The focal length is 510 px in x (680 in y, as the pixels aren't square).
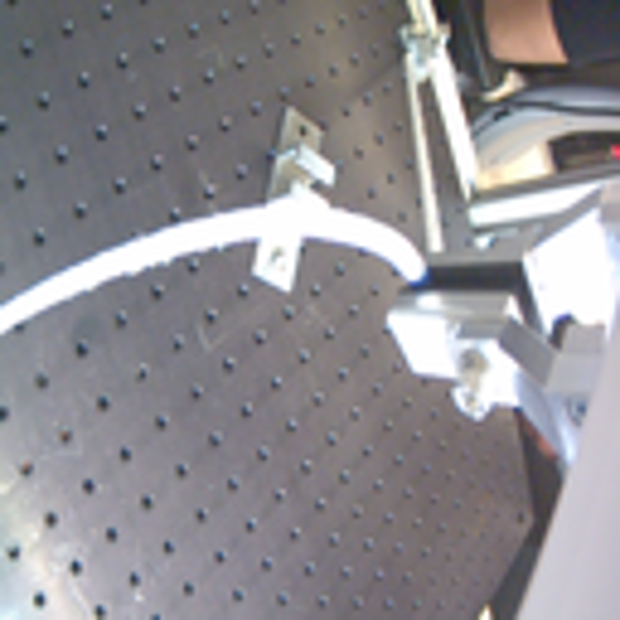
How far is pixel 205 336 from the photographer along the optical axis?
0.962 feet

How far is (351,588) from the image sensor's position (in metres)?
0.354

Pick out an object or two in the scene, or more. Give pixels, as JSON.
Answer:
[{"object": "cable", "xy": [171, 249]}]

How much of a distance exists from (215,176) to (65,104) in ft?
0.311

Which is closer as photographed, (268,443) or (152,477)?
(152,477)

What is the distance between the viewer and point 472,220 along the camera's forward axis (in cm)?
46.6

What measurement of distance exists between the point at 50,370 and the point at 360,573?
0.245 m

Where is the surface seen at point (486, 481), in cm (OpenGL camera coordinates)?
(17.4, -12.4, -45.6)

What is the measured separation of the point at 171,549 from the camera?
278mm

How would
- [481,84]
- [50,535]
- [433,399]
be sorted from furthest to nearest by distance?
[481,84]
[433,399]
[50,535]

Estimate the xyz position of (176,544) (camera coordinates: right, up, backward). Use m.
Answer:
(-0.075, -0.103, -0.278)

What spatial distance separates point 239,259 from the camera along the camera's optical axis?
0.308 metres

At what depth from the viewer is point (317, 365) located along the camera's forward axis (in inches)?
13.41

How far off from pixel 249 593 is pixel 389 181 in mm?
251

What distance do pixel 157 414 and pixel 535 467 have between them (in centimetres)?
78.1

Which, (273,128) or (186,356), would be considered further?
(273,128)

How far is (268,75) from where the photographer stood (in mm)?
323

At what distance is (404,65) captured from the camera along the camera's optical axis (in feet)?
1.317
